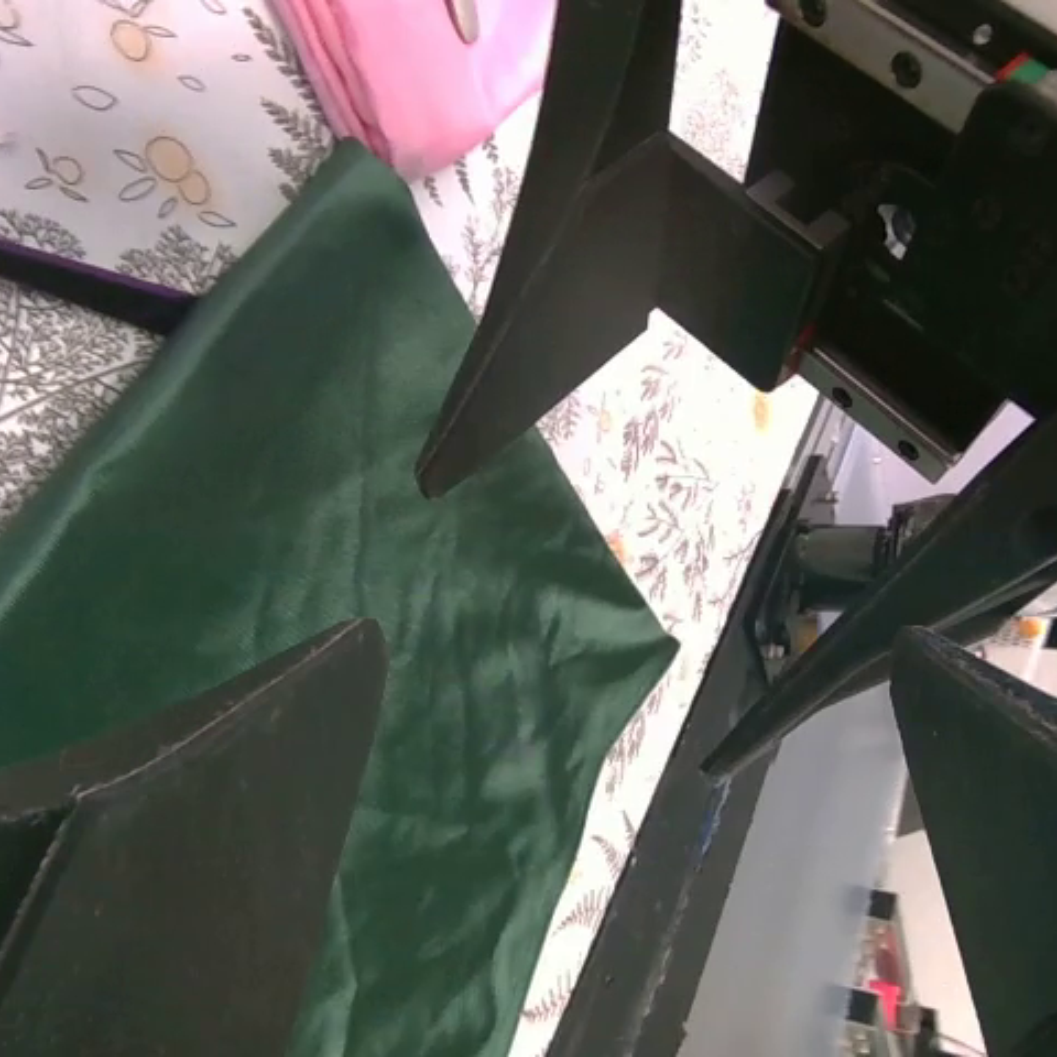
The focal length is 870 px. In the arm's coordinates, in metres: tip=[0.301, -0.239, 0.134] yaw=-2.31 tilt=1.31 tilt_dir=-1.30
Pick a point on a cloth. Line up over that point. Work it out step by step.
Cloth: at (421, 93)
Where the gripper would land: (203, 629)
Error right in the picture ~ 0.055 m
Error up in the picture ~ 0.158 m
Picture right, in the arm's axes = (cos(yaw), sin(yaw)) = (cos(-2.31), sin(-2.31)) = (-0.674, -0.739)
Picture up, in the arm's axes = (-sin(yaw), cos(yaw)) = (0.739, -0.674)
Move = error right * picture right + error up * picture up = 0.055 * (-0.674, -0.739) + 0.158 * (0.739, -0.674) = (0.080, -0.147) m
Target = tip + move = (0.301, -0.239) + (0.080, -0.147) = (0.381, -0.386) m
Distance to move = sqrt(0.080**2 + (-0.147)**2) = 0.167 m
Lined up to begin with (within 0.02 m)? 0.167 >= 0.02, so no
